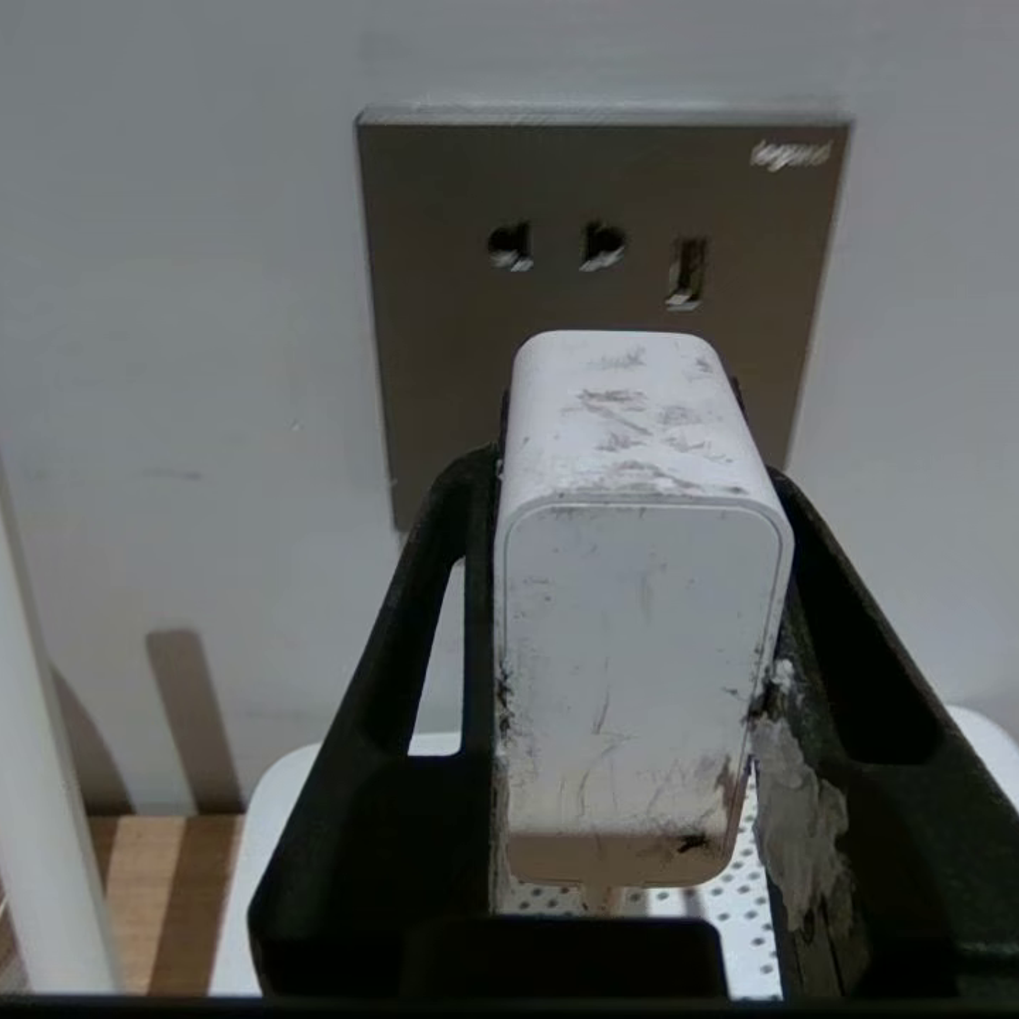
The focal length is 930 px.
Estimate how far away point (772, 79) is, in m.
0.17
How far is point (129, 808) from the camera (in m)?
0.26
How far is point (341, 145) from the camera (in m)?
0.17
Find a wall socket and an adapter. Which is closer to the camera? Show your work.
Wall socket: at (603, 299), depth ≈ 18.5 cm
Adapter: at (637, 624), depth ≈ 9.5 cm
Comparison: 9.5 < 18.5
Closer to the camera: adapter
